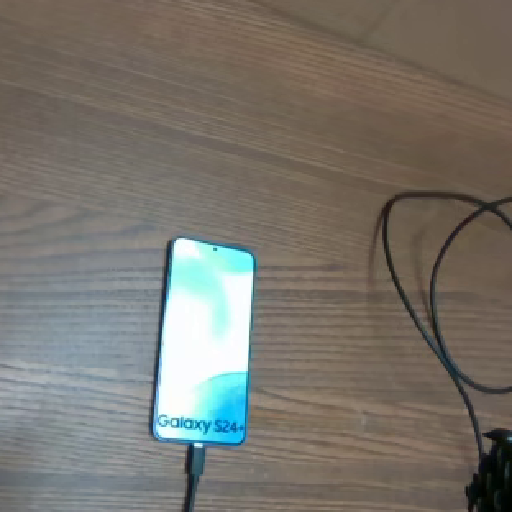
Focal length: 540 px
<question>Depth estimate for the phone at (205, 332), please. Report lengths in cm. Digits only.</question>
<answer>42.0</answer>
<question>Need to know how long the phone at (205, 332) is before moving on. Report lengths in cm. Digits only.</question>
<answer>15.6</answer>
